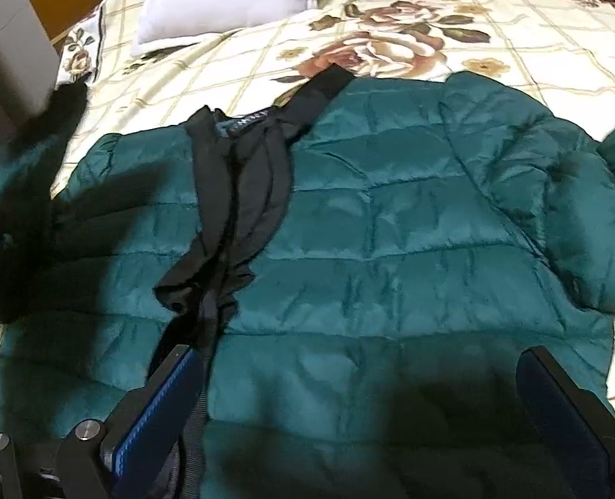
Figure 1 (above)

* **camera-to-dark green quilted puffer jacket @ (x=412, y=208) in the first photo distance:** 0.212 metres
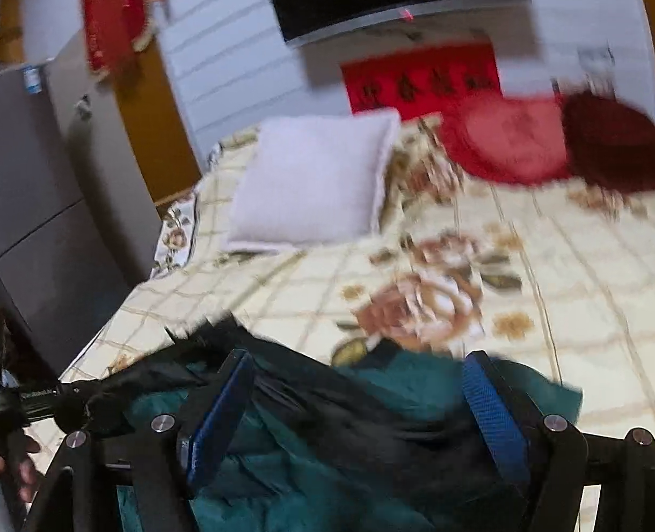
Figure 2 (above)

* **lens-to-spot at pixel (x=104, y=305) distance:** 1.280 metres
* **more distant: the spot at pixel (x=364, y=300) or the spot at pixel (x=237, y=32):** the spot at pixel (x=237, y=32)
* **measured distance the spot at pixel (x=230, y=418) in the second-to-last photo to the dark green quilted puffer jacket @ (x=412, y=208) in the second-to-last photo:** 0.152 metres
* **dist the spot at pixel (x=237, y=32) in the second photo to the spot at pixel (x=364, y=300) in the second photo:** 1.041 metres
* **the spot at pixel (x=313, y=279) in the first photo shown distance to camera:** 0.205 metres
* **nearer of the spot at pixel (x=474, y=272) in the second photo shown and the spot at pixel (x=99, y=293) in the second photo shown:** the spot at pixel (x=474, y=272) in the second photo shown
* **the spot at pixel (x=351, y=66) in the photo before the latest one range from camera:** 0.387 metres
